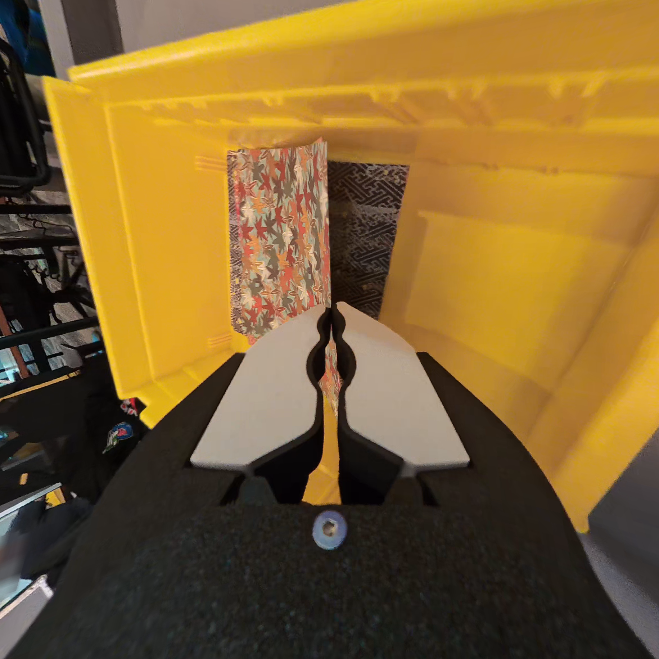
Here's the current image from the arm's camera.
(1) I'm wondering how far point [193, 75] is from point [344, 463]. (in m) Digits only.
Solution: 0.139
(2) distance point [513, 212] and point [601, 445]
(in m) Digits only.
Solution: 0.102
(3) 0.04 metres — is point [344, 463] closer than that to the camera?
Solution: No.
